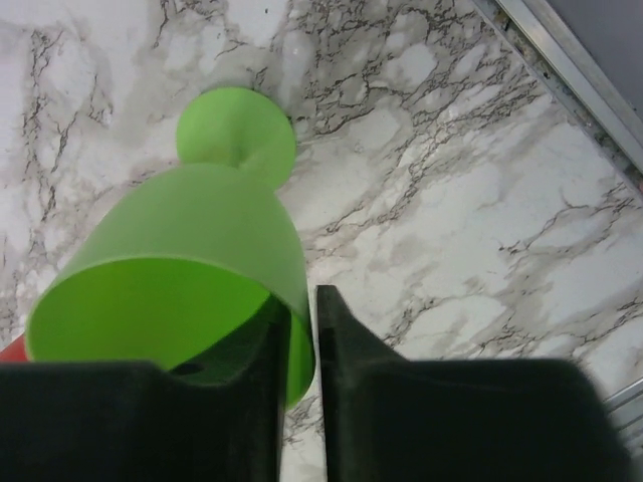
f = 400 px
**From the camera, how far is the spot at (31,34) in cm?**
22.7 centimetres.

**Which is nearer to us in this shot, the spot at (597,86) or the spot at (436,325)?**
The spot at (597,86), by the look of it.

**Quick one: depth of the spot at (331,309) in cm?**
Looks like 11.3 centimetres.

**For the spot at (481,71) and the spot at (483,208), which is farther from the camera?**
That's the spot at (483,208).

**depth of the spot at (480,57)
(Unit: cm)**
23.3 centimetres.

